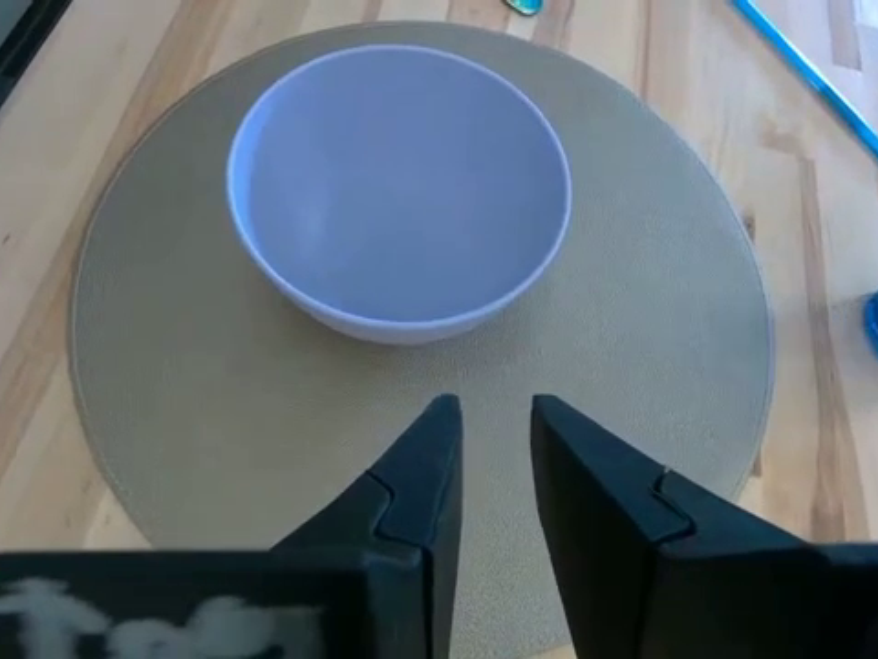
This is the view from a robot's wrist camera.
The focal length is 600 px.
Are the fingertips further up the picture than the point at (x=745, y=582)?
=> Yes
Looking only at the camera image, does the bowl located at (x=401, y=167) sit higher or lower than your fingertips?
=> Higher
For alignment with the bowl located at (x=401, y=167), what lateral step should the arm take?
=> Left 0.038 meters
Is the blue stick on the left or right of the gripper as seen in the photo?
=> Right
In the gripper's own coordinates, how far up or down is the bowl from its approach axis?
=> Up 0.021 meters
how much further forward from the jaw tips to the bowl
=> 0.235 meters
